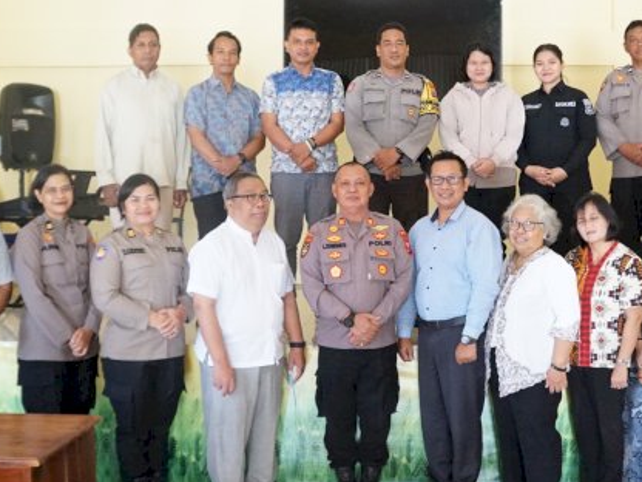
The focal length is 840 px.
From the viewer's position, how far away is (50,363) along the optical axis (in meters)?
3.59

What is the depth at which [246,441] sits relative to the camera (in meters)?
3.71

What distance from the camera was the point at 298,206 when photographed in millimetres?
4426

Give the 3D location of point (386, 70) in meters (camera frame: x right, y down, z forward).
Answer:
(0.34, -0.89, 4.36)

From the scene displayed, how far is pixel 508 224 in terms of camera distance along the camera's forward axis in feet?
11.5

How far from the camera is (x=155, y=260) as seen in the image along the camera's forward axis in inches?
140

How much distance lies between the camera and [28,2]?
277 inches

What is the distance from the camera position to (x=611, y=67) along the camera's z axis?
251 inches

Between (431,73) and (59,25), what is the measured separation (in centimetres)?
307

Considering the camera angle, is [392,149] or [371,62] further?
[371,62]

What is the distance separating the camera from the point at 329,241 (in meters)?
3.56

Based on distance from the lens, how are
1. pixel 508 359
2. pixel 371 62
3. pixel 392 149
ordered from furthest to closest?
pixel 371 62 > pixel 392 149 > pixel 508 359

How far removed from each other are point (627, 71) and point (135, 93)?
9.16 ft

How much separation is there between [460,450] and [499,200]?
4.58ft

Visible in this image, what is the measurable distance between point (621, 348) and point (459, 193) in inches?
36.9

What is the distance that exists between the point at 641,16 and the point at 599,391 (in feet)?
13.3

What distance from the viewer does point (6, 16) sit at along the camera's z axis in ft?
23.2

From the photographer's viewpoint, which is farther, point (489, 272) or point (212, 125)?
point (212, 125)

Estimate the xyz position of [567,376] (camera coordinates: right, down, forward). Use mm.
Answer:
(1057, 581, 3545)

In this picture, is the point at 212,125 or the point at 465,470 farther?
the point at 212,125

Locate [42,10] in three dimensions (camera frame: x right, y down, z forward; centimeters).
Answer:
(-223, -186, 700)

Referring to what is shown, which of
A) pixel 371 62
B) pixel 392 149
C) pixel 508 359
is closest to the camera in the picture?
pixel 508 359

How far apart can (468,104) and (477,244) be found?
1144mm
